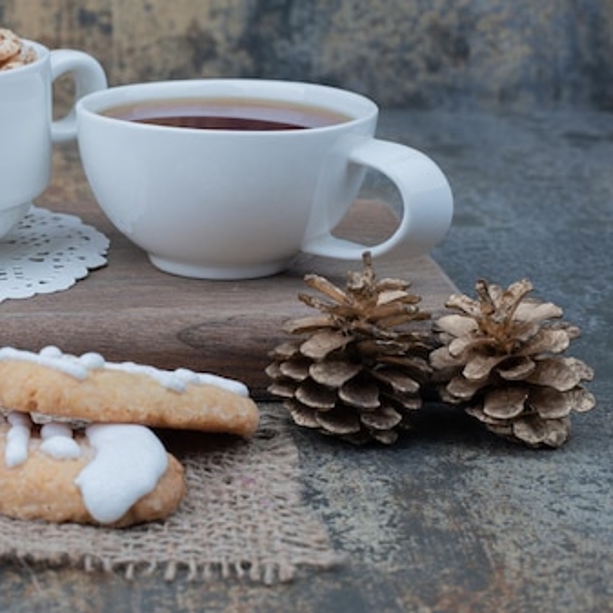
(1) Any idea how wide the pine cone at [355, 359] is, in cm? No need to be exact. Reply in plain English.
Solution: The pine cone at [355, 359] is roughly 5 cm across.
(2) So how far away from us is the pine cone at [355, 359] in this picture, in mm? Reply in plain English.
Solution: From the viewpoint of this photo, the pine cone at [355, 359] is 689 mm away.
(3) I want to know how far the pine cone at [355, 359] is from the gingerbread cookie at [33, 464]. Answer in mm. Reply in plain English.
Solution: A string stretched from the pine cone at [355, 359] to the gingerbread cookie at [33, 464] would measure 113 mm.
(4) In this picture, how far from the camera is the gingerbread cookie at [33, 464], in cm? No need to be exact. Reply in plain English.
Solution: The gingerbread cookie at [33, 464] is at a depth of 64 cm.
